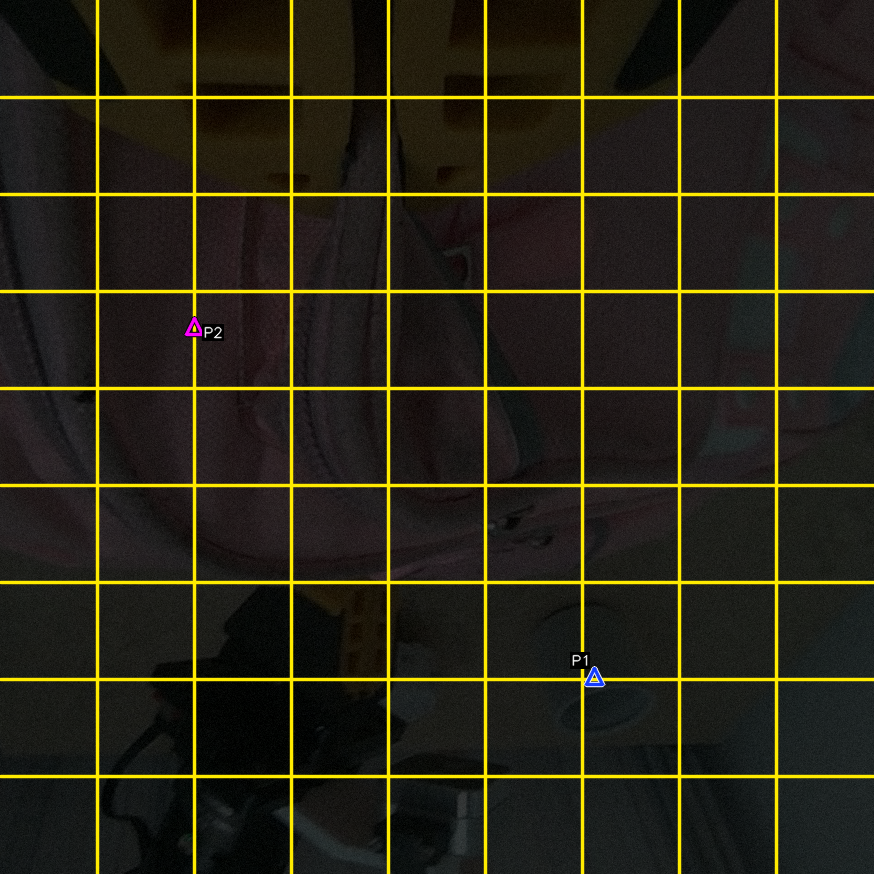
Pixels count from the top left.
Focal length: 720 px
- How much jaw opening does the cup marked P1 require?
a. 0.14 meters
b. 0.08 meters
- b
